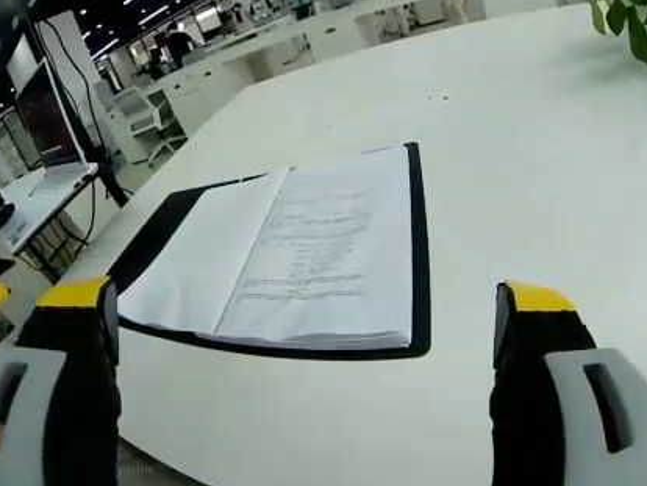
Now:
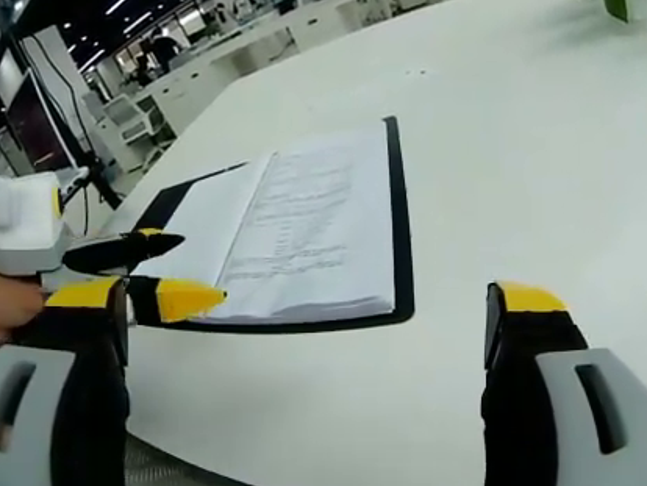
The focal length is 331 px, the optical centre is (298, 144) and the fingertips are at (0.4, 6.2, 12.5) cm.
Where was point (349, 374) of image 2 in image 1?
[362, 403]
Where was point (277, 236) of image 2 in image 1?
[293, 258]
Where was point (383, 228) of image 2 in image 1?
[403, 260]
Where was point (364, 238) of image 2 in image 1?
[384, 269]
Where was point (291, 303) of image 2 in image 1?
[307, 331]
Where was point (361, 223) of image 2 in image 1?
[381, 252]
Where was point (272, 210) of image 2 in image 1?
[289, 230]
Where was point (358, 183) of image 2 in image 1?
[379, 210]
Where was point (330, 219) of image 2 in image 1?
[349, 246]
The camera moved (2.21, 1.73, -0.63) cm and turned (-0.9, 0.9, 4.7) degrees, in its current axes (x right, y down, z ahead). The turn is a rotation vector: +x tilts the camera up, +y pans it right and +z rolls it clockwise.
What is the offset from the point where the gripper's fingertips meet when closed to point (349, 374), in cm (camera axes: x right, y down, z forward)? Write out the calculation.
In image 1: (362, 403)
Lens distortion: too large to triangulate
Estimated depth ≈ 19.1 cm
Right of the camera ≈ 3.6 cm
Down from the camera ≈ 16.3 cm
From the fingertips = (right, down, depth) - fingertips = (3.6, 16.3, 19.1) - (0.4, 6.2, 12.5) = (3.2, 10.1, 6.6) cm
Between the fingers? no
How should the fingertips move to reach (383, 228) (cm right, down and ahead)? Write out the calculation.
In image 1: (403, 260)
Lens distortion: too large to triangulate
Estimated depth ≈ 28.8 cm
Right of the camera ≈ 7.7 cm
Down from the camera ≈ 7.7 cm
From the fingertips = (right, down, depth) - fingertips = (7.7, 7.7, 28.8) - (0.4, 6.2, 12.5) = (7.3, 1.5, 16.3) cm
Between the fingers? no
